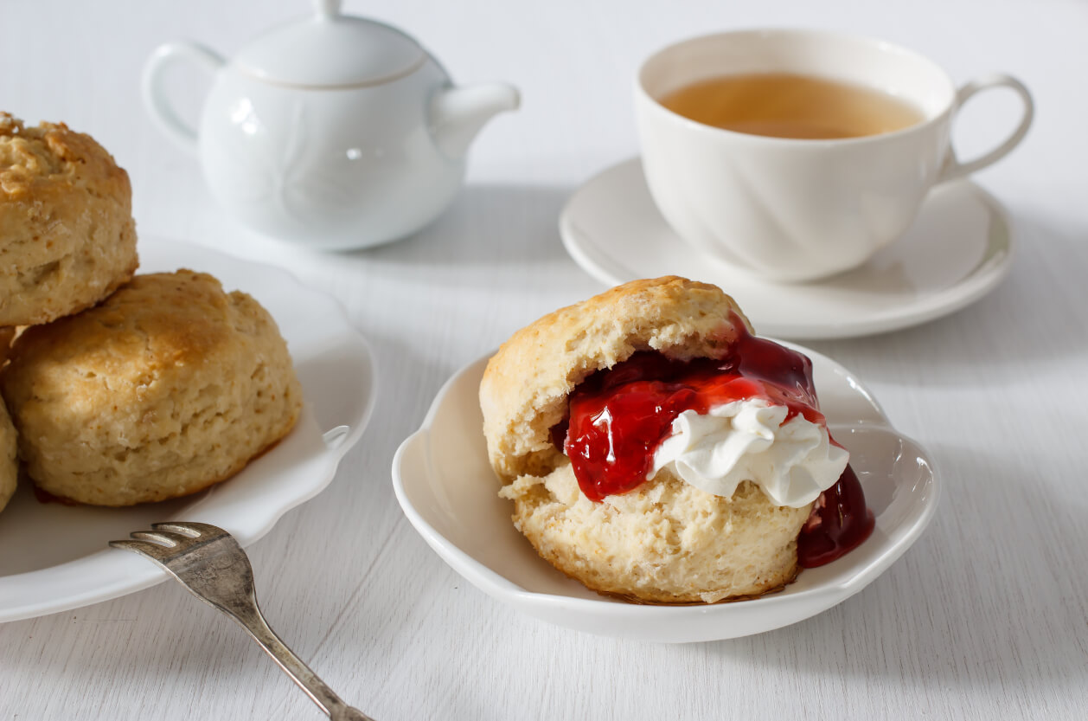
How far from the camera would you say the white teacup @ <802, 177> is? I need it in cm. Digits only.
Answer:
46.5
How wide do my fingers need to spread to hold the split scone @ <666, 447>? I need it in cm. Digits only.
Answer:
7.3
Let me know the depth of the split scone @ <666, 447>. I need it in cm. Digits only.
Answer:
34.4
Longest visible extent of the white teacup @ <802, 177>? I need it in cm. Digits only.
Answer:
11.9
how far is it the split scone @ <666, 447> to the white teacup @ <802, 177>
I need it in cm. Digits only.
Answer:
15.1
